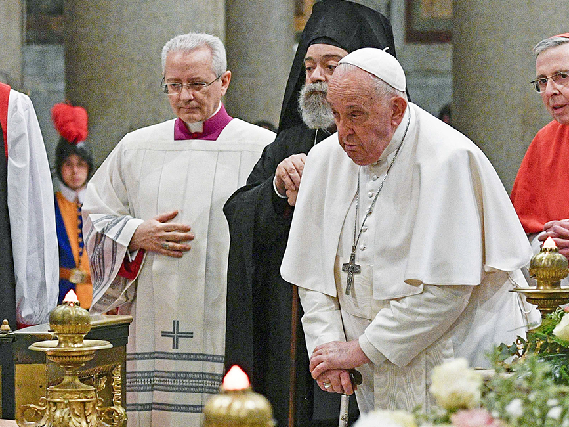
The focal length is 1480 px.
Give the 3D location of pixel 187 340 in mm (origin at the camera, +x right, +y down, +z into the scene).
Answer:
(-357, 468, 5501)

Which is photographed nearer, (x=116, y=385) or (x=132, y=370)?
(x=116, y=385)

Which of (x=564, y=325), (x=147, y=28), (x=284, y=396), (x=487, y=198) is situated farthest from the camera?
(x=147, y=28)

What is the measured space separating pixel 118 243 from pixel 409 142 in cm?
169

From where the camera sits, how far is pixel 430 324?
3954mm

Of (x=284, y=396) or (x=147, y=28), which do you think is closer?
(x=284, y=396)

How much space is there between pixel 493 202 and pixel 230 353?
1399 millimetres

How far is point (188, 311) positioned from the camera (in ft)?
18.0

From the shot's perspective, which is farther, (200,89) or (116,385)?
(200,89)

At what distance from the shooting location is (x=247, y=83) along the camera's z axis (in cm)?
1541

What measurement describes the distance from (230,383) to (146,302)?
349cm

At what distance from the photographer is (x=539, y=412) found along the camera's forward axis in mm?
2388

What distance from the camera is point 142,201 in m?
5.62

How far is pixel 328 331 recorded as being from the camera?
4133 millimetres

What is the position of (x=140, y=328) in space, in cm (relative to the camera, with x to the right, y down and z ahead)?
(-54, 43, 556)

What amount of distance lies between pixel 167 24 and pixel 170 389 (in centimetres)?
320

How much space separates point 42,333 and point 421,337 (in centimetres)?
114

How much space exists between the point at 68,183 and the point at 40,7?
8487 mm

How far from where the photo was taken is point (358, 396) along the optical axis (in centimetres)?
428

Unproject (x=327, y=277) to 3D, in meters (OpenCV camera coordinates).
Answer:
(0.12, 0.18, 4.20)

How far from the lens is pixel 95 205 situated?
563 centimetres

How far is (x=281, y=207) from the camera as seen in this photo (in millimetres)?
4836

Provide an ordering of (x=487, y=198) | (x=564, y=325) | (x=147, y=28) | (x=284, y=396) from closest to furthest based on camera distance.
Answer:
(x=564, y=325) → (x=487, y=198) → (x=284, y=396) → (x=147, y=28)
